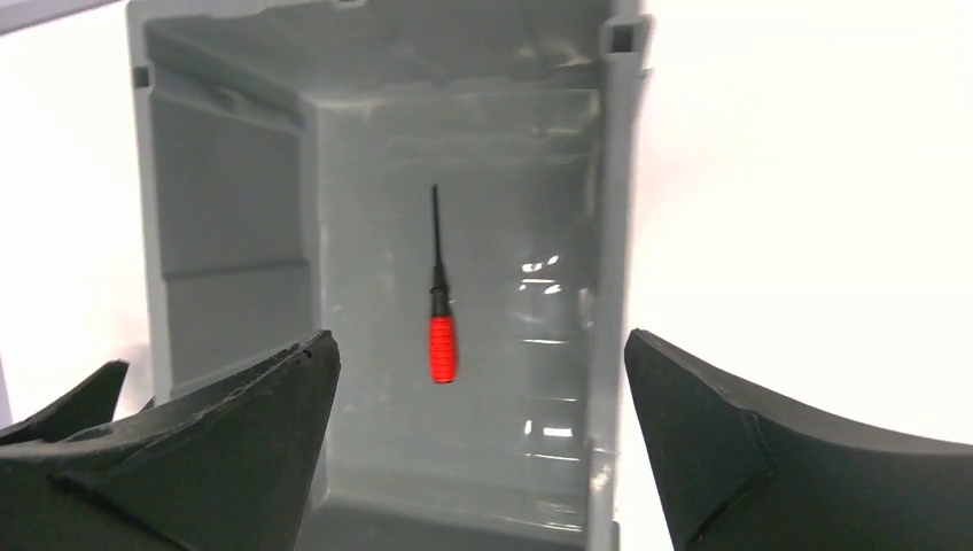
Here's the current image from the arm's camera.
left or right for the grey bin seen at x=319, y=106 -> Left
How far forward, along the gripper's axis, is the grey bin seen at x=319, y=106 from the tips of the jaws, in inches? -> 12.4 in
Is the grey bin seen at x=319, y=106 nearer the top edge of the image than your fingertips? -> Yes
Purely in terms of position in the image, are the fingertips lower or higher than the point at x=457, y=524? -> Higher
